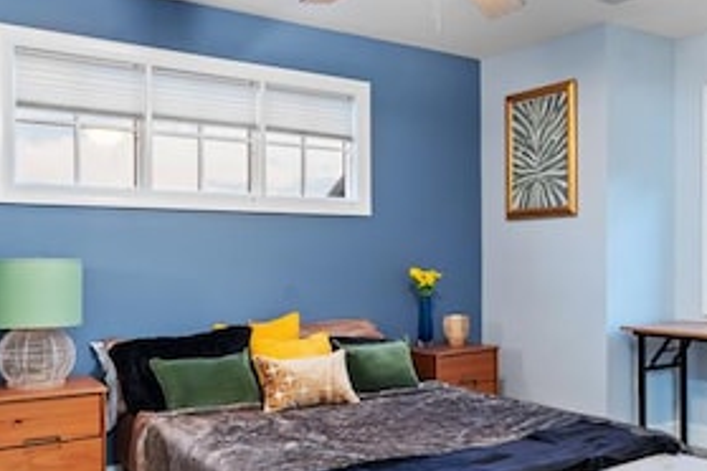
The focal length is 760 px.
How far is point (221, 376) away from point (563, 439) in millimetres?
1662

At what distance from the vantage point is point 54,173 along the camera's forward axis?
3961 mm

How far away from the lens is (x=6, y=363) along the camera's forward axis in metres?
3.51

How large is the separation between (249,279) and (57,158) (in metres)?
1.20

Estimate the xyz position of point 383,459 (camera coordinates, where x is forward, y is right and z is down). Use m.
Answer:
(2.68, 0.11, 0.80)

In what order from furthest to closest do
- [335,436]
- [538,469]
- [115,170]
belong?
[115,170] > [335,436] > [538,469]

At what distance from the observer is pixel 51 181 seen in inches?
155

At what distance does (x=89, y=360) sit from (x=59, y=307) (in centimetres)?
60

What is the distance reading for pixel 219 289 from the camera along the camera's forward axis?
14.2 ft

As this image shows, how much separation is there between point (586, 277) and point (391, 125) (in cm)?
160

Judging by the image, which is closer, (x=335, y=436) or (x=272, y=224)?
(x=335, y=436)

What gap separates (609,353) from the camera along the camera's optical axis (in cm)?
450

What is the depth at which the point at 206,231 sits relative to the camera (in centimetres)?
430

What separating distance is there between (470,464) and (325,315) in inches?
88.0

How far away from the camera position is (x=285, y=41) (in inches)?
181

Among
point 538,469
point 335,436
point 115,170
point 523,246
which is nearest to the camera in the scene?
point 538,469

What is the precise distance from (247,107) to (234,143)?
0.72 ft

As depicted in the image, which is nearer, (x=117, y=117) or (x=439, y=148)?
(x=117, y=117)

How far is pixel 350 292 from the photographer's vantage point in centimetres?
481

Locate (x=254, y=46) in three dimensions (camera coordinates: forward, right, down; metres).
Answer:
(4.47, -0.56, -1.09)

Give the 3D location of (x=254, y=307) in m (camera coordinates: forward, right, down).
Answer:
(4.44, -0.56, 0.42)

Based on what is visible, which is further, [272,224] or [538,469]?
[272,224]

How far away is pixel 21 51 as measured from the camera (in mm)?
3875
